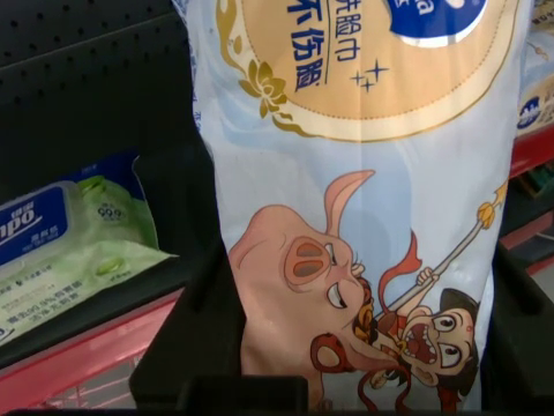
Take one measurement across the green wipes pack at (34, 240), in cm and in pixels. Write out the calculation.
Physical size ≈ 9.1 cm
Edges: (15, 200), (67, 309)
Apparent size = sqrt((67 - 15)^2 + (309 - 200)^2) = 121 px
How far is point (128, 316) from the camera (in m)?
0.290
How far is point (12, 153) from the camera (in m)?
0.380
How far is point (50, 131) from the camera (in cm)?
39.3
